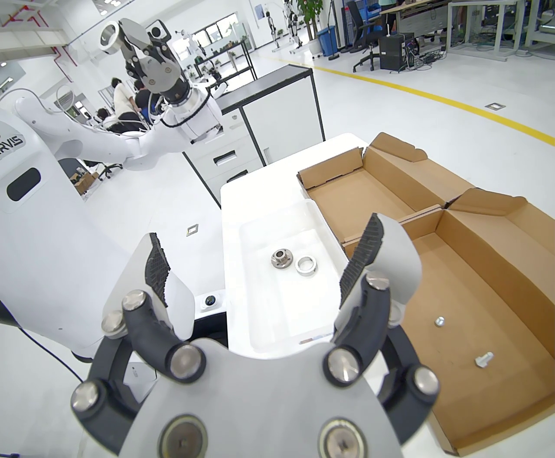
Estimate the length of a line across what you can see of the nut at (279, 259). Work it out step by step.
Real size ≈ 5.5 cm
Edges: (271, 262), (292, 255)
Apparent size = √((292 − 271)² + (262 − 255)²) = 22 px
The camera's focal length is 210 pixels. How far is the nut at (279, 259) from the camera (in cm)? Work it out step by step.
Distance from the camera = focal length × real size ÷ apparent size = 210 × 5.5 ÷ 22 = 52.5 cm
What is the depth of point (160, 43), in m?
0.352
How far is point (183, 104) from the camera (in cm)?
44.0
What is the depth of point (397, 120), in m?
2.020
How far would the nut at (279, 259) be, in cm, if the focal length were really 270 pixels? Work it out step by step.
Distance from the camera = focal length × real size ÷ apparent size = 270 × 5.5 ÷ 22 = 67.5 cm
